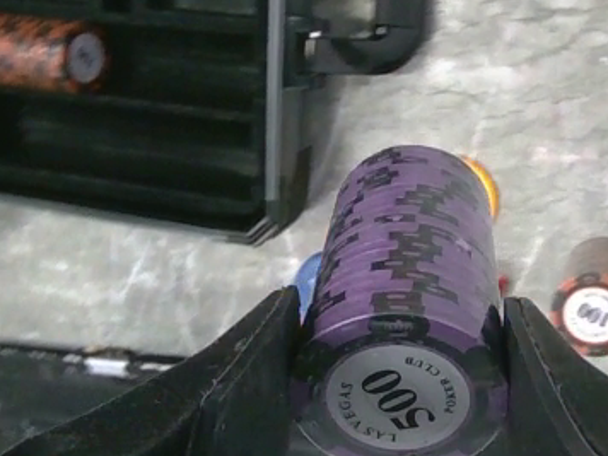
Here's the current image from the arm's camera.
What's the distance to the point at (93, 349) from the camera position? Roughly 52.4cm.
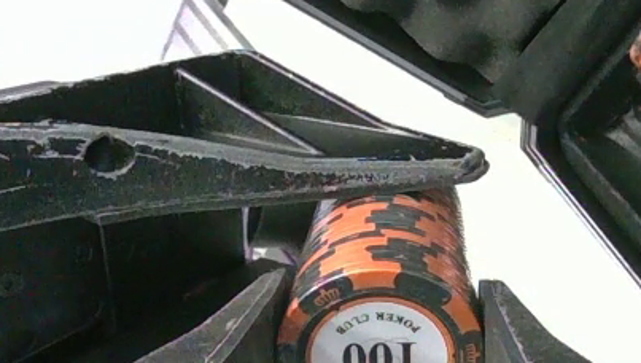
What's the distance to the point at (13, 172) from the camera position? Roughly 13.8cm.
